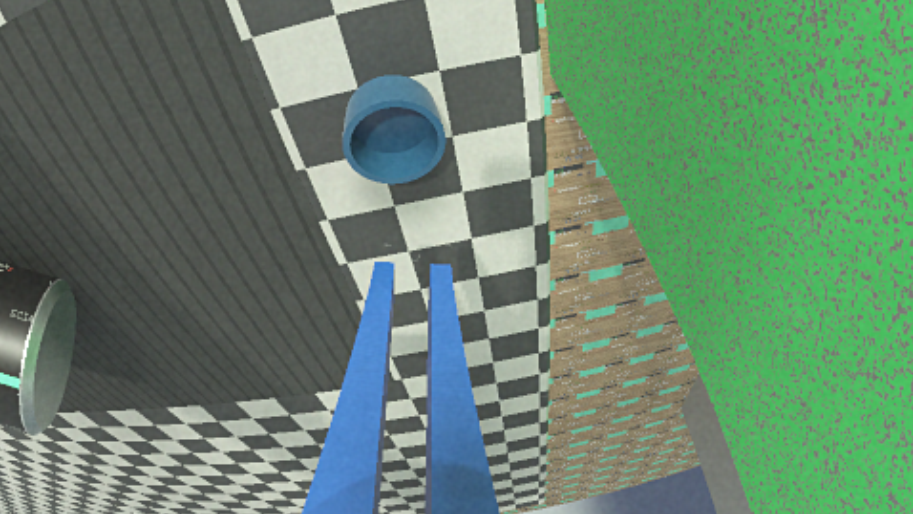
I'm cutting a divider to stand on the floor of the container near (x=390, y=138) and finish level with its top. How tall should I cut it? 0.013 meters.
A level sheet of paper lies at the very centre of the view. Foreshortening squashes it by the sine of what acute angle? 41°.
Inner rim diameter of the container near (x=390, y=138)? 0.027 meters.
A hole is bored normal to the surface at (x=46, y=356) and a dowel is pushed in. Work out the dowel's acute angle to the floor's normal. 90°.
